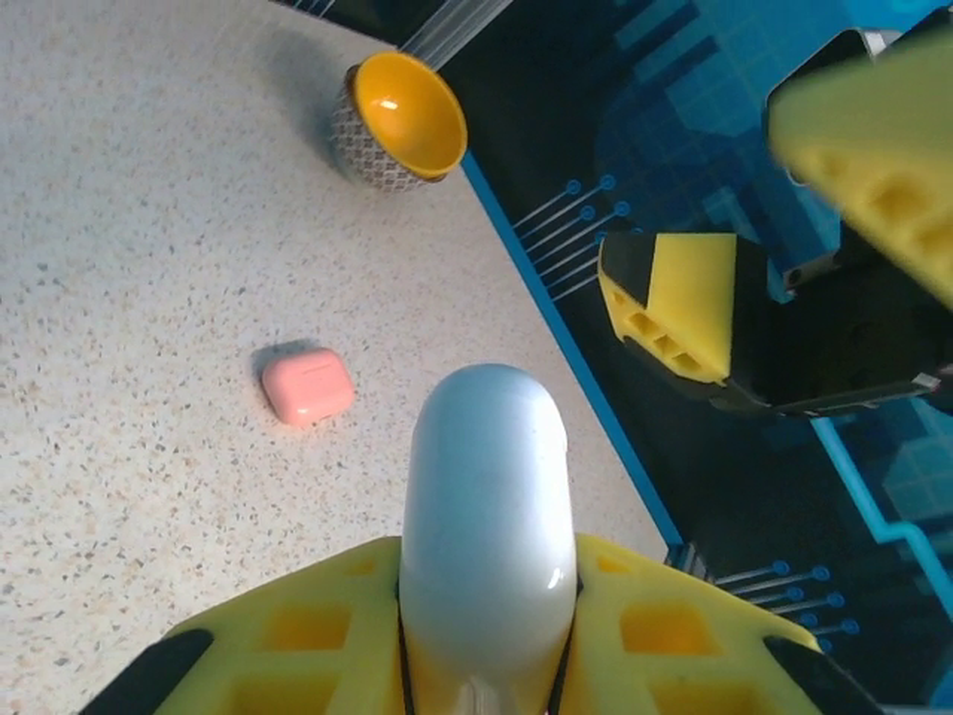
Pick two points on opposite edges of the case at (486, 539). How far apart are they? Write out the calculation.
Real size ≈ 2.1 cm
Edge pixels: (401, 539), (575, 539)
Size in pixels = 575 − 401 = 174 px
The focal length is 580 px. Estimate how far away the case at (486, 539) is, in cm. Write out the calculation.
Distance from the camera = focal length × real size / size in pixels = 580 × 2.1 / 174 = 7.0 cm
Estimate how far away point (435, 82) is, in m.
0.516
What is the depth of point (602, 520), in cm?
60.1
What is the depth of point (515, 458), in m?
0.068
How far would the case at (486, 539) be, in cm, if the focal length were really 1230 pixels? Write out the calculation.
Distance from the camera = focal length × real size / size in pixels = 1230 × 2.1 / 174 = 14.8 cm
